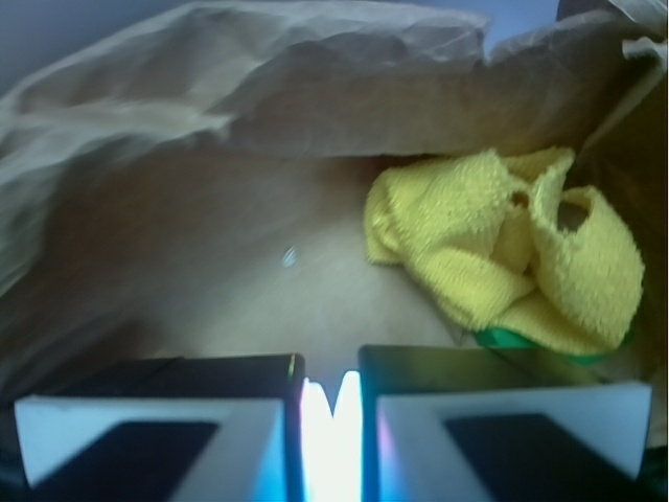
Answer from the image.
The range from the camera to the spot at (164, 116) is 3 in.
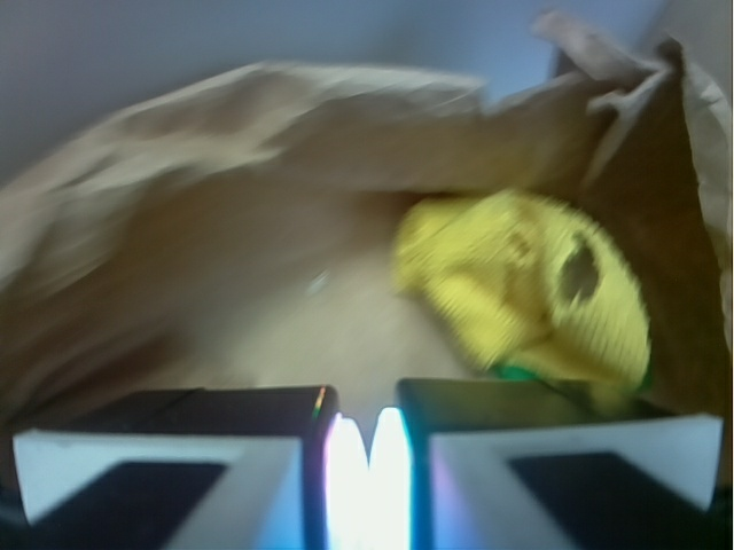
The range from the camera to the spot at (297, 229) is 6 in.
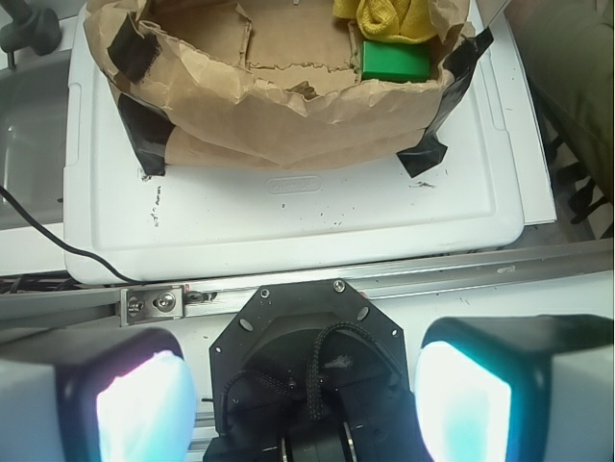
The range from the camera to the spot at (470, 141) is 11 in.
